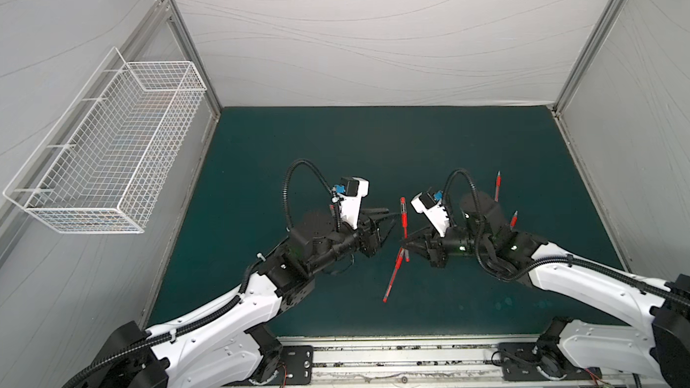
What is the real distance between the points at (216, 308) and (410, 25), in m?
0.83
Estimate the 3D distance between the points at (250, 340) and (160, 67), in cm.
58.5
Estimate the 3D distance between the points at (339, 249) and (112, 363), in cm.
34.2
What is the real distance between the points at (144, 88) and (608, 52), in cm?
122.7
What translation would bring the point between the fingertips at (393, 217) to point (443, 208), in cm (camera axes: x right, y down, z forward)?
9.6, -2.6, -3.4
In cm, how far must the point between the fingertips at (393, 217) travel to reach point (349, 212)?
11.7
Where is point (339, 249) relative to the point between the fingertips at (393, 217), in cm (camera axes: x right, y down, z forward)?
-10.3, 3.8, -9.4
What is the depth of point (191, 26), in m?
1.02
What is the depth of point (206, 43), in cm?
106.5
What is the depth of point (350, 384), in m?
0.73
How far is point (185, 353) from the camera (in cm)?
44.4
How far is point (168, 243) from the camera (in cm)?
98.1
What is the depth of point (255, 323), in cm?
54.9
